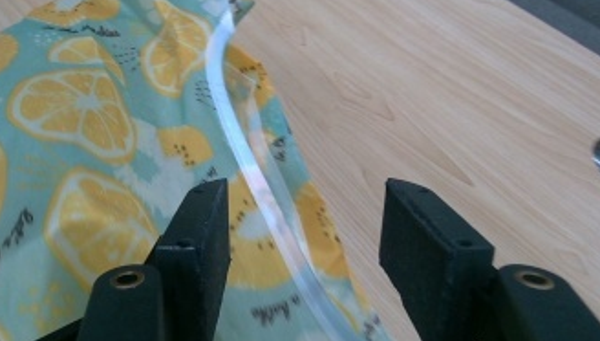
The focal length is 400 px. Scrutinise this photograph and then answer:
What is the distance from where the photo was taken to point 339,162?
0.279 metres

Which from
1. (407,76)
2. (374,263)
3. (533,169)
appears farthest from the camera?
(407,76)

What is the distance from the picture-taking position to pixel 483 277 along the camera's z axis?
72 millimetres

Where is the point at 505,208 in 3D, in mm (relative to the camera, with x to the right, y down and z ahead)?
(135, 25, 270)

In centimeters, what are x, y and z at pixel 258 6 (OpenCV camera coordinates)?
(-3.7, -14.5, 35.6)

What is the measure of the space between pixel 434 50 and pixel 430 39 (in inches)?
0.51

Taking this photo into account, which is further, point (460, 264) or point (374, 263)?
point (374, 263)

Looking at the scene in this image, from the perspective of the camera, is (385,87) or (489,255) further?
(385,87)

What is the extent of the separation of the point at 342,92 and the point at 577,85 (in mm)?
188

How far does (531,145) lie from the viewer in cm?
29.8

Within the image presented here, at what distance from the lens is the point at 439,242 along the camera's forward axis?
0.075 m

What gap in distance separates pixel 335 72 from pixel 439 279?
266 mm

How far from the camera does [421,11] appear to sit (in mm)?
366

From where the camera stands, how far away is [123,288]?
6.3 centimetres

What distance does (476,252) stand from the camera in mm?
71

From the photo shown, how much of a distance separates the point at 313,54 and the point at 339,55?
0.021 meters

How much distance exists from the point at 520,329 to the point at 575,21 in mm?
1526

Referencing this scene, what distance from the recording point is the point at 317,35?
341 mm

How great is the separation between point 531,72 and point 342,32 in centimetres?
15.6

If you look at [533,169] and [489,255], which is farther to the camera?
[533,169]

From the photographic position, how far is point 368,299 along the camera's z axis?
0.232m

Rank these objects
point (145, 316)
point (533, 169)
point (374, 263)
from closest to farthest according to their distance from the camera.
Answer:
point (145, 316), point (374, 263), point (533, 169)

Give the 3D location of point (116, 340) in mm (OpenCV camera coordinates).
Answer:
(-25, 23, 52)
